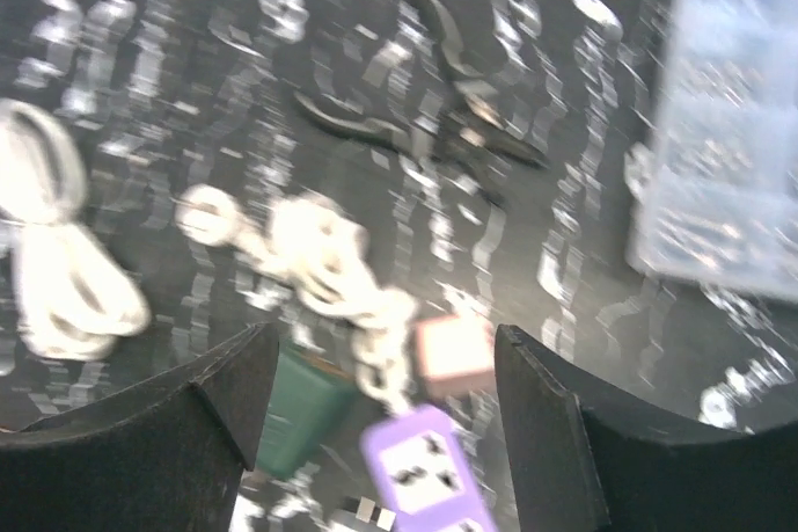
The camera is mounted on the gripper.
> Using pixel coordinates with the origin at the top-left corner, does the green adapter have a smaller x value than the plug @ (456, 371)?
Yes.
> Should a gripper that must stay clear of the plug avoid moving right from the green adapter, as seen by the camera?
Yes.
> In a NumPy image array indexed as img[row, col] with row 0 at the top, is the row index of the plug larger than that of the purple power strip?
No.
